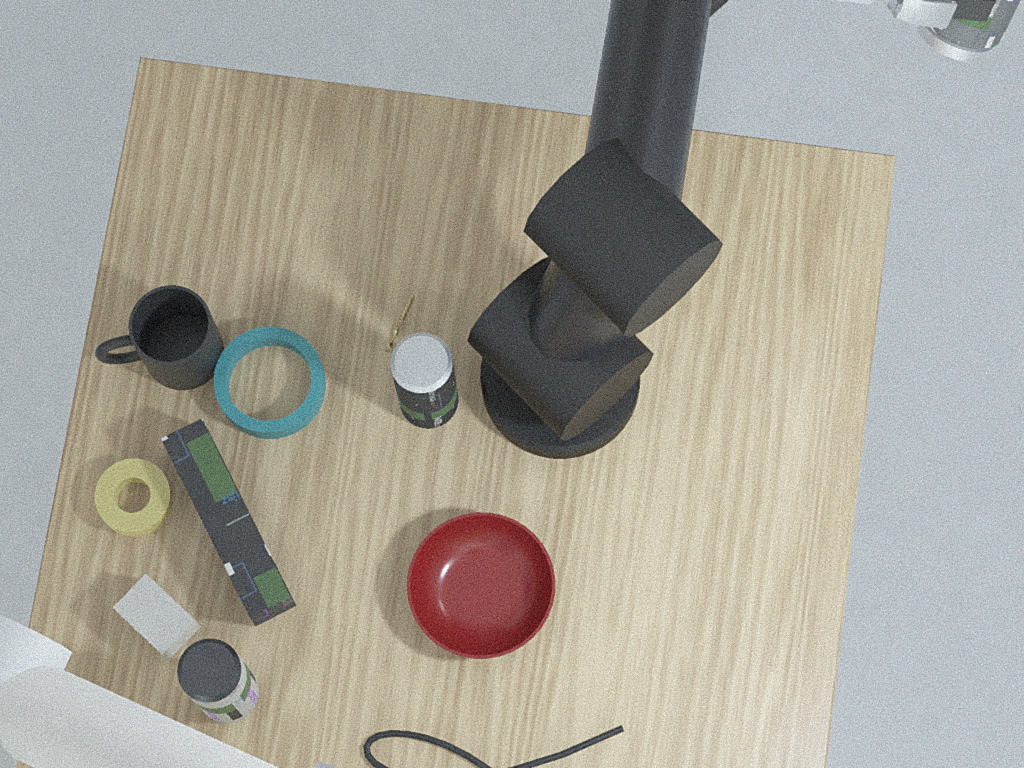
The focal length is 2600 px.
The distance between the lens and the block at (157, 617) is two hundred twenty-four centimetres.
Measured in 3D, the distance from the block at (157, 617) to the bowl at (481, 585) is twenty-eight centimetres.
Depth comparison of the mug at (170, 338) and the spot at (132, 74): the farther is the spot at (132, 74).
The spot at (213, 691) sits two hundred thirteen centimetres from the camera.
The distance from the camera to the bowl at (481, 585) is two hundred twenty-eight centimetres.
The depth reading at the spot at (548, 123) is two hundred thirty-nine centimetres.
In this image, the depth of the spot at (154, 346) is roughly two hundred thirty-four centimetres.
